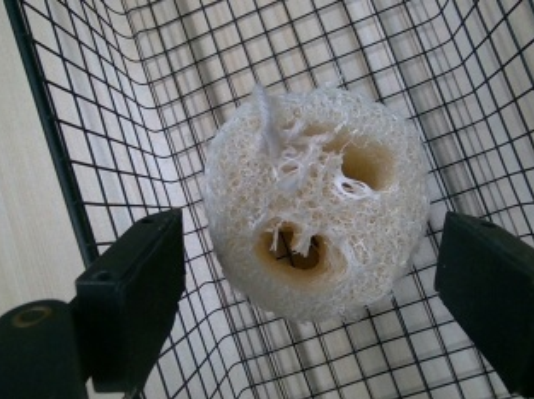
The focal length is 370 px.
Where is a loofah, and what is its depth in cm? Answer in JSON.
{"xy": [316, 200], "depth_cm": 9.5}
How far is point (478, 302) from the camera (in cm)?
8.1
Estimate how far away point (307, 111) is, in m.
0.090
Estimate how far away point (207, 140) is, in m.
0.184
